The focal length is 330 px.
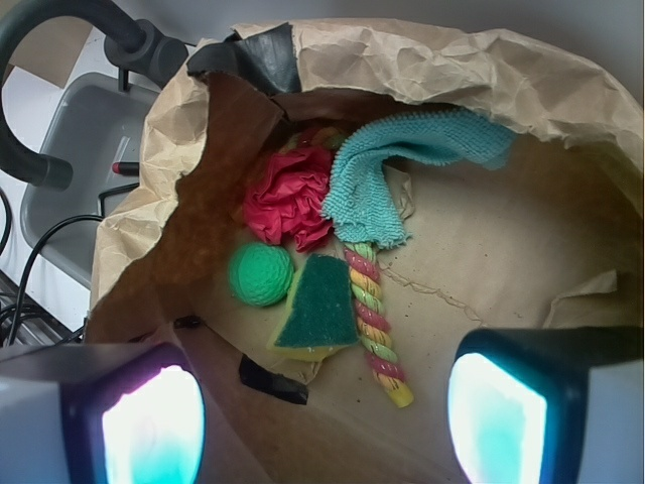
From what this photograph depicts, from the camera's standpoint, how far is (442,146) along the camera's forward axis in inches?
6.17

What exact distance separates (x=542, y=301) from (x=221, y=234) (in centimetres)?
21.3

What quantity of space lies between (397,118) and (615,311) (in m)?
0.172

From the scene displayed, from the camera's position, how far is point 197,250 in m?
0.231

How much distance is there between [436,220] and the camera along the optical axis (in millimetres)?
212

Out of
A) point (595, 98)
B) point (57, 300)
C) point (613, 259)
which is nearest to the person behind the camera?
point (595, 98)

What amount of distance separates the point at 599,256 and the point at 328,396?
18.8 cm

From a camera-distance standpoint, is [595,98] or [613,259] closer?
[595,98]

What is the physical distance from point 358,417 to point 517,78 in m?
0.197

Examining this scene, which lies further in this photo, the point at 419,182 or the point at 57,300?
the point at 57,300

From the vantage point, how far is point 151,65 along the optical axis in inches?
9.06

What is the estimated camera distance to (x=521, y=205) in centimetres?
20.2

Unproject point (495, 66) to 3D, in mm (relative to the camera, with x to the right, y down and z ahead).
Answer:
(59, -57, 99)

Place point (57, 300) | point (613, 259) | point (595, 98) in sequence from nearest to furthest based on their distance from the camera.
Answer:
point (595, 98), point (613, 259), point (57, 300)

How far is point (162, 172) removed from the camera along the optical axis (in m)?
0.121

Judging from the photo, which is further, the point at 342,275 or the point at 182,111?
the point at 342,275

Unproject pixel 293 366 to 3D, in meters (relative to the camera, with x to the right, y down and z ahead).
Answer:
(-0.008, 0.077, 0.213)

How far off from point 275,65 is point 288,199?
0.298ft

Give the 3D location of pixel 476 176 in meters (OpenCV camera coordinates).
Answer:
(0.109, -0.045, 0.210)

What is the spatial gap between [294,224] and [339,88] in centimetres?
9.5

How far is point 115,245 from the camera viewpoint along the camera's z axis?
11.7cm

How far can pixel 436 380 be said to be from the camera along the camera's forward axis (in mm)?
200

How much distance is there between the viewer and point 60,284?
0.328 meters
